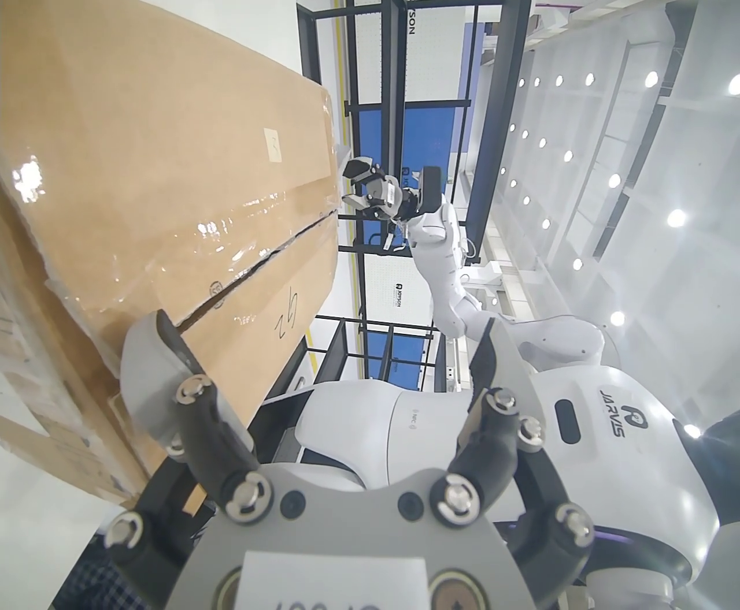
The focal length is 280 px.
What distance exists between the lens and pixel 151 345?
0.08 metres

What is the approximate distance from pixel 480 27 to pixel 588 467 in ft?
10.08

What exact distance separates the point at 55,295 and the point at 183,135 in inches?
2.99

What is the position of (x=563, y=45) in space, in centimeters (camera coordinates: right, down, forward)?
(326.2, -411.2, 386.3)

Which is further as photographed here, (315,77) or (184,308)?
(315,77)

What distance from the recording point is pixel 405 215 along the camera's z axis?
537 mm

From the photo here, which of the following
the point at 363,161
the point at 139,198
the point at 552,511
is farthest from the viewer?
the point at 363,161

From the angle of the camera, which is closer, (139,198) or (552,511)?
(552,511)

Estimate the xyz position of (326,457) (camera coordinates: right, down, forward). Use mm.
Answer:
(-52, 278, 518)

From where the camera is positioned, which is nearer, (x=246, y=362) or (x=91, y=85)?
(x=91, y=85)

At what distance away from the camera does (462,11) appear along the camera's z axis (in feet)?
6.51

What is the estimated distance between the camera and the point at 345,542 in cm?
5.1

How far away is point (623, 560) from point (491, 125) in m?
1.07

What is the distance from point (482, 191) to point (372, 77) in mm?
2264

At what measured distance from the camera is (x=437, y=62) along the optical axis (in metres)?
2.23

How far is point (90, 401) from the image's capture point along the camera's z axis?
8.9cm

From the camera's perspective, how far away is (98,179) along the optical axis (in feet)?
0.26

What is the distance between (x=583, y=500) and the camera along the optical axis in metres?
0.30

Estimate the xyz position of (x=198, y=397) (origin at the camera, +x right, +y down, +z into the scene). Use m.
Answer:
(-0.043, 0.024, 0.076)

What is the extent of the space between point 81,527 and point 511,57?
3.868ft

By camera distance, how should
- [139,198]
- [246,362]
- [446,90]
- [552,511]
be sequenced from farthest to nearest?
[446,90]
[246,362]
[139,198]
[552,511]

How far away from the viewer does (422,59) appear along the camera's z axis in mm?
2253

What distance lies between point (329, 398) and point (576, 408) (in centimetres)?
41.3
